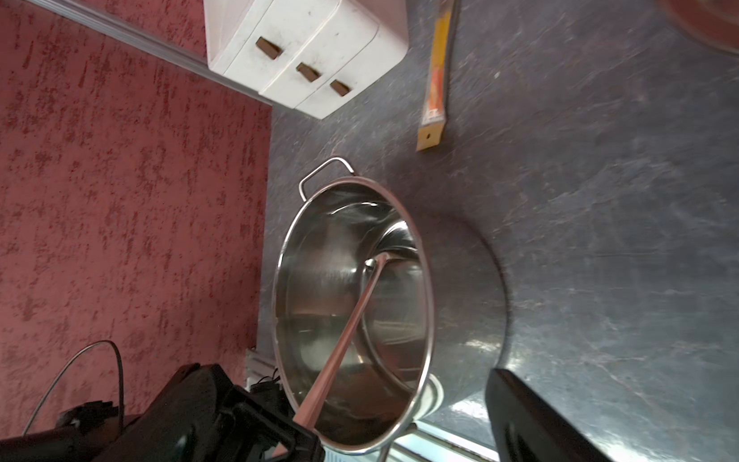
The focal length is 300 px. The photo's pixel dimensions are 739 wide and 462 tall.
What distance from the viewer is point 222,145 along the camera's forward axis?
0.825m

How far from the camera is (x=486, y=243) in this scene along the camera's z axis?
0.393 meters

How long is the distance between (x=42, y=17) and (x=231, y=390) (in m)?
0.889

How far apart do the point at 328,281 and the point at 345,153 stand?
263 mm

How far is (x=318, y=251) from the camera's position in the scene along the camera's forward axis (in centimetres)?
44.9

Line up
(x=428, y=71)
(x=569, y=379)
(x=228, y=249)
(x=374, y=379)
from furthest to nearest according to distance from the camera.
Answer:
(x=228, y=249), (x=428, y=71), (x=374, y=379), (x=569, y=379)

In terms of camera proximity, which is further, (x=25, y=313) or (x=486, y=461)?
(x=25, y=313)

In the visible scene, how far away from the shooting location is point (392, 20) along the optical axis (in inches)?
19.34

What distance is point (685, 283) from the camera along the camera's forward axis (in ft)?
0.903

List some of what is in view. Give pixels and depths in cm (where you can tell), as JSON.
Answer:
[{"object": "pot", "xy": [325, 252], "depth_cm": 45.8}, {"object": "spoon", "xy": [349, 326]}]

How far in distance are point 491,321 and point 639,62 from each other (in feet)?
0.908

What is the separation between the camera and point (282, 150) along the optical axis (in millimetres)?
811

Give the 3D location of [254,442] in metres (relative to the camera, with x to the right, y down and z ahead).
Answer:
(-0.076, 0.129, 0.197)

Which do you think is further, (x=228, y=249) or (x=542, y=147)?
(x=228, y=249)

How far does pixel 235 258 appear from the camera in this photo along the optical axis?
0.819 metres

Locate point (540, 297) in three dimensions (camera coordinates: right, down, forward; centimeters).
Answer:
(18.4, 6.7, 34.7)

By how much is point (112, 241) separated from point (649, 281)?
0.891 m

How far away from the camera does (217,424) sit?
18.9 cm
